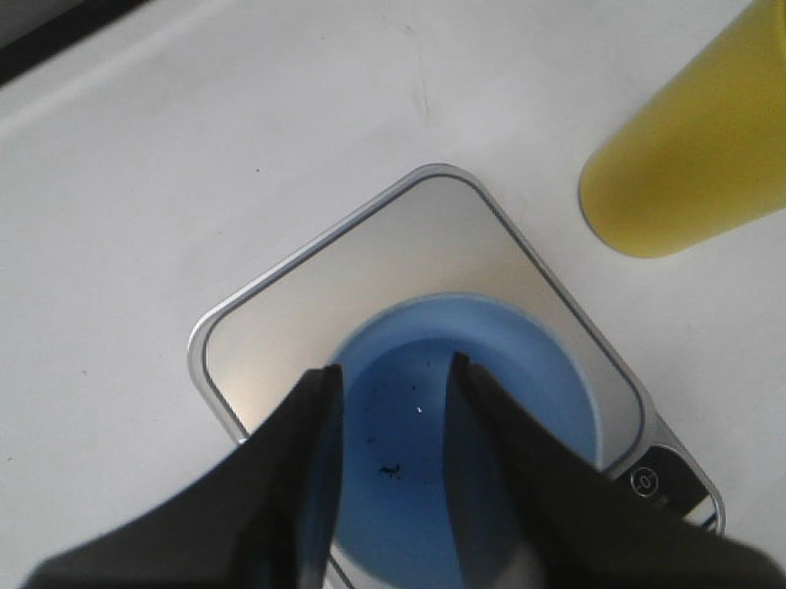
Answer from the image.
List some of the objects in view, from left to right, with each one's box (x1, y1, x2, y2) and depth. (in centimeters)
silver kitchen scale: [189, 164, 725, 534], 24.6 cm
yellow cup: [580, 0, 786, 256], 20.0 cm

